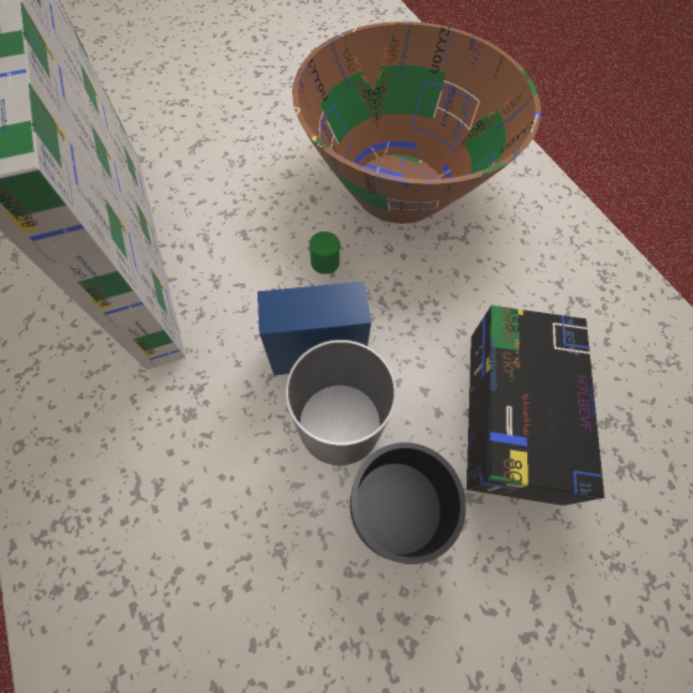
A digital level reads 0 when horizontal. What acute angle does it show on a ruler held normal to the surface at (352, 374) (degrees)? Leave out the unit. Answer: 2
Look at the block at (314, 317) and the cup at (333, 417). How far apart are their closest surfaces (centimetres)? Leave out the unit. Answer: 1.2
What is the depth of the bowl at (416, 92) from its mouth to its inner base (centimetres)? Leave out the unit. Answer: 9.4
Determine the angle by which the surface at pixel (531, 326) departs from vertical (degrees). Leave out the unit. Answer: 90
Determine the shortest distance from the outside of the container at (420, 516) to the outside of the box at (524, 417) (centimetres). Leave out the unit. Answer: 1.8
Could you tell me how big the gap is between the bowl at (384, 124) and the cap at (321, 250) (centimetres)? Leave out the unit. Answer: 3.7
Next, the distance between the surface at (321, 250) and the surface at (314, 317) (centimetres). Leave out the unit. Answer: 9.9
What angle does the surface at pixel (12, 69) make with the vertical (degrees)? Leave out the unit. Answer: 90
